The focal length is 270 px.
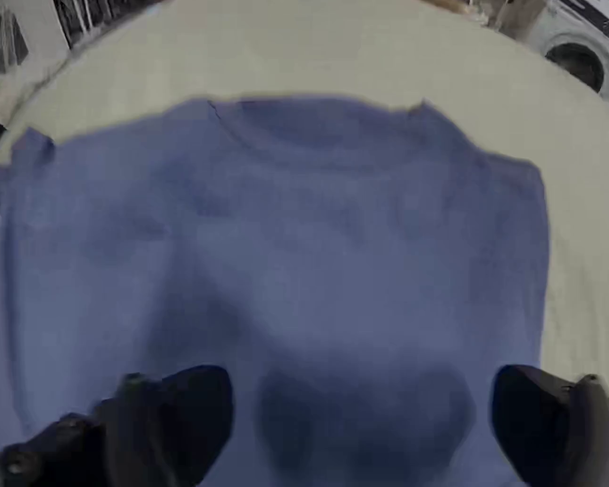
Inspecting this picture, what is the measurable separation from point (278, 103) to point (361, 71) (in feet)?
0.366

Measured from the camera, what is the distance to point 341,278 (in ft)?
0.472

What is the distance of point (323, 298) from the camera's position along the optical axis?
0.461 ft

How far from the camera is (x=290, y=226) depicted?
0.140m

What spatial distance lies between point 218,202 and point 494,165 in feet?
0.712

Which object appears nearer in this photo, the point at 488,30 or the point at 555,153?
the point at 555,153

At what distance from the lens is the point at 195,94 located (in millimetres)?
219

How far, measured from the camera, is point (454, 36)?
1.120 feet

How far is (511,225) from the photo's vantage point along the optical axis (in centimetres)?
15.6

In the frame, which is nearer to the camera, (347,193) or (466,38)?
(347,193)

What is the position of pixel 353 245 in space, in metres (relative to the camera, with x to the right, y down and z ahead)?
(0.027, 0.001, 0.149)

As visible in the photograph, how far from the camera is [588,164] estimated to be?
8.11 inches

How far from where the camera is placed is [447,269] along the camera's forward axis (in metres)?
0.145

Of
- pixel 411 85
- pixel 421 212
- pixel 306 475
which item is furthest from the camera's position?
pixel 411 85

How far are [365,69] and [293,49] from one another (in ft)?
0.290

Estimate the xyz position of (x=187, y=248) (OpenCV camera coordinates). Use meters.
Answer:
(-0.061, 0.003, 0.134)

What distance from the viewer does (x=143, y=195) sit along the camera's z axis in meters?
0.144

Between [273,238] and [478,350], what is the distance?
0.133 metres

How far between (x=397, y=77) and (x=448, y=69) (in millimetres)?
99

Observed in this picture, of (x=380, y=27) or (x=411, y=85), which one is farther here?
(x=380, y=27)

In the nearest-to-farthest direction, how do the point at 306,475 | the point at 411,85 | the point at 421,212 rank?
the point at 306,475
the point at 421,212
the point at 411,85

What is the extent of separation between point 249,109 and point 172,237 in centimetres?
12.3

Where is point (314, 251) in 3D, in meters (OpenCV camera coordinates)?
(0.005, 0.004, 0.141)
